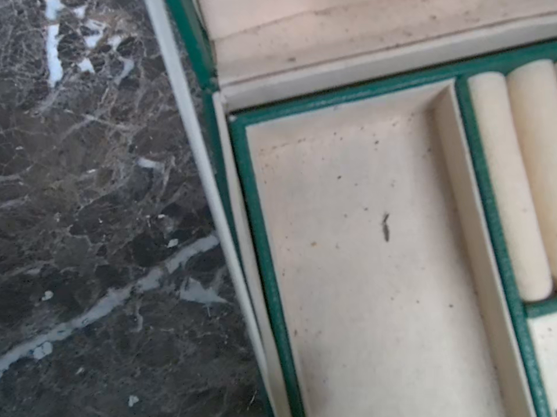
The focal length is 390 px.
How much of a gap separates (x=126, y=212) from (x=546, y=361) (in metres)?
0.164

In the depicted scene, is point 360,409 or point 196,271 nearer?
point 360,409

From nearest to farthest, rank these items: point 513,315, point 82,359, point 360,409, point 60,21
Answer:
1. point 513,315
2. point 360,409
3. point 82,359
4. point 60,21

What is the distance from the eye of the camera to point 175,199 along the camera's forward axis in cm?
17.0

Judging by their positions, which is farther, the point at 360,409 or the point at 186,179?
the point at 186,179

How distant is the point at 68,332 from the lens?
0.537 ft

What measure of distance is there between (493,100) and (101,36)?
16.1cm

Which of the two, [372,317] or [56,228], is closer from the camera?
[372,317]

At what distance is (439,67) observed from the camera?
11.2 centimetres

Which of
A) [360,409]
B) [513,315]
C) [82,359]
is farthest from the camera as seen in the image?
[82,359]

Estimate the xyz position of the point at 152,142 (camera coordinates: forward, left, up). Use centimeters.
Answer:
(17.4, 5.4, 2.6)

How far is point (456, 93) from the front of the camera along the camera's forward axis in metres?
0.110

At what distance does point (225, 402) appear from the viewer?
0.156 m

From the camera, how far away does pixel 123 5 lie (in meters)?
0.184

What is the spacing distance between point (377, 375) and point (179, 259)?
0.091 m

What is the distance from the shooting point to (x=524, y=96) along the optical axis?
0.108 metres

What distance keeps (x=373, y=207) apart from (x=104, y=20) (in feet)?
0.467

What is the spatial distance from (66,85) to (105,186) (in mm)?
45

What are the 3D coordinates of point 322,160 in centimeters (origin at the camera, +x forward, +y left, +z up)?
(13.7, -1.6, 1.5)

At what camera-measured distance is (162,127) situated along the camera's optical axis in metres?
0.175

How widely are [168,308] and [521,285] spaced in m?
0.130

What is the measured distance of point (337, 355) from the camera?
5.05 inches

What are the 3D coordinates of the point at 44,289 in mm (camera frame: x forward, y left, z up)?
(167, 97, -32)
